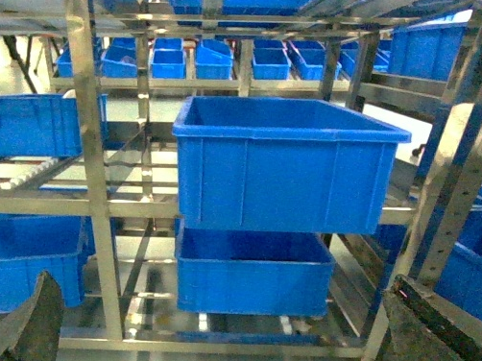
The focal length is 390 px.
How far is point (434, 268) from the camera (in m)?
0.887
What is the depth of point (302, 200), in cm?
63.1
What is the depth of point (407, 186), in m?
0.860
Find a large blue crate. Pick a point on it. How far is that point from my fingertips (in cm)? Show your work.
Where the fingertips would meet: at (224, 297), depth ≈ 10.0 cm
Large blue crate: at (231, 271), depth ≈ 103.4 cm
Forward = object depth - fingertip depth = 103.4 - 10.0 = 93.4 cm
Right of the fingertips ≈ 10.0 cm
Down from the fingertips ≈ 14.3 cm
Total distance = √(forward² + right² + down²) = √(93.4² + 10.0² + 14.3²) = 95.0 cm
